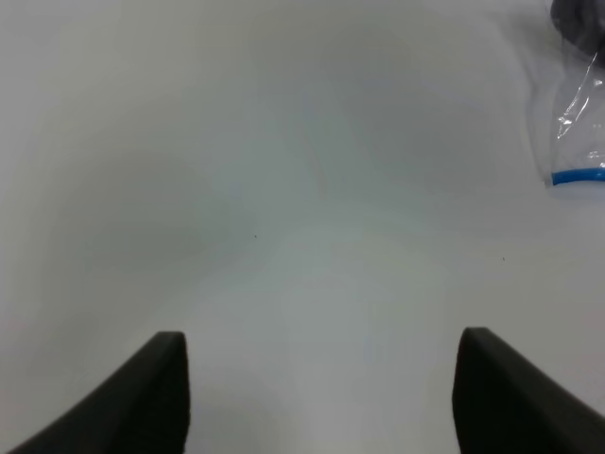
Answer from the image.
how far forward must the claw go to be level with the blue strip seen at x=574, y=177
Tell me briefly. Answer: It's 0.322 metres.
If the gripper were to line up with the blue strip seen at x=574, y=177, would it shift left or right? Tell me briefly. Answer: right
